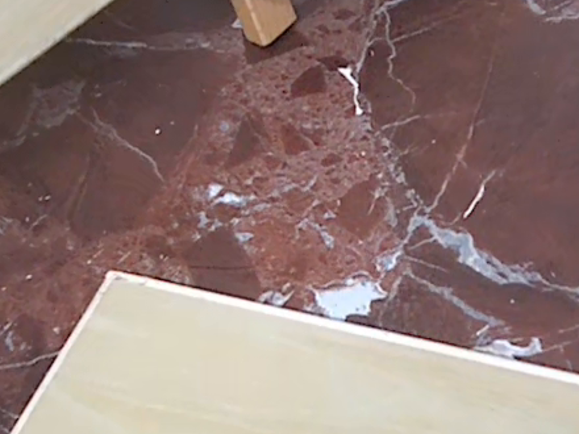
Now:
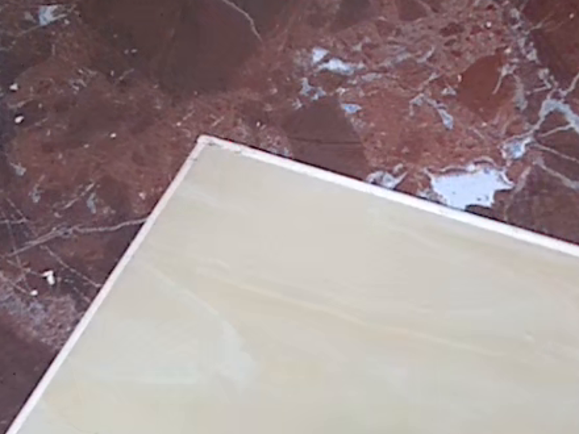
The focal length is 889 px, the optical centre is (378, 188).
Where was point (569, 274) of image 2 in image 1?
[431, 368]
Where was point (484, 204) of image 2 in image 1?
[362, 313]
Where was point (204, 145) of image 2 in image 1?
[112, 279]
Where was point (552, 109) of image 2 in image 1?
[418, 225]
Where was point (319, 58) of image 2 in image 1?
[215, 193]
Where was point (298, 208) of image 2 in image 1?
[196, 330]
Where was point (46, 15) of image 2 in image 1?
out of view
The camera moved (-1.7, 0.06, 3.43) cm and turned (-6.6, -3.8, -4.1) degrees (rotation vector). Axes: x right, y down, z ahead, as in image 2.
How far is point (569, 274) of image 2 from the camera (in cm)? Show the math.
Same point in image 1: (431, 368)
Lens distortion: small, but non-square pixels can throw off triangulation
Depth by eye ~ 21.4 cm
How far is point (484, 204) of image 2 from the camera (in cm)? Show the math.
Same point in image 1: (362, 313)
Lens distortion: small, but non-square pixels can throw off triangulation
Depth by eye ~ 23.7 cm
